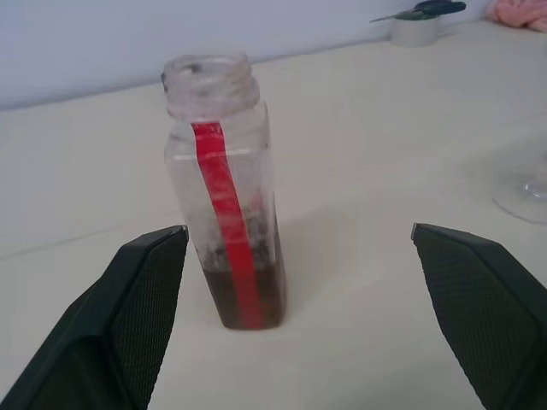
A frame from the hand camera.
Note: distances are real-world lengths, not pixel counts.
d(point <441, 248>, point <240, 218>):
9.5 centimeters
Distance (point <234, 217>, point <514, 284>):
11.6 centimeters
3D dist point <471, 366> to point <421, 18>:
70.6 centimeters
